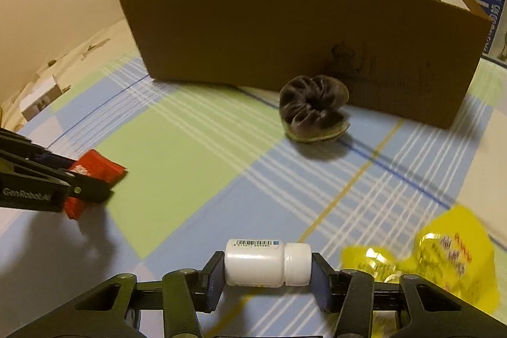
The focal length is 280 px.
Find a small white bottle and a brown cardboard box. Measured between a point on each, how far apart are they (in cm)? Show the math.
Small white bottle: pixel (252, 263), depth: about 13.1 cm
Brown cardboard box: pixel (250, 16), depth: about 20.3 cm
Difference across the image: about 18.0 cm
Depth difference = 20.3 - 13.1 = 7.2 cm
Distance = sqrt(difference across the image^2 + depth difference^2) = sqrt(18.0^2 + 7.2^2) = 19.4 cm
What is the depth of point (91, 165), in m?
0.208
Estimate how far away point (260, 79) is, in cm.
26.1
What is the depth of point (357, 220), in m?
0.185
